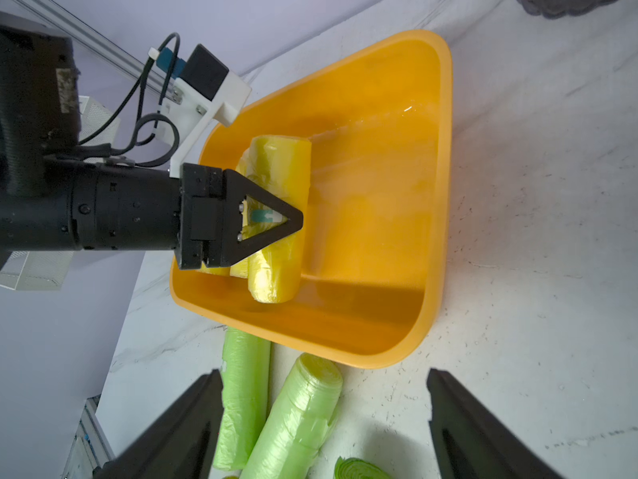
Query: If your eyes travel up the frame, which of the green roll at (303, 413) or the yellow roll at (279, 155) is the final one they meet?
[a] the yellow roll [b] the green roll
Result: a
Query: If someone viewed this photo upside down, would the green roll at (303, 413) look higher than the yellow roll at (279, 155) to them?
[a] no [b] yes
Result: b
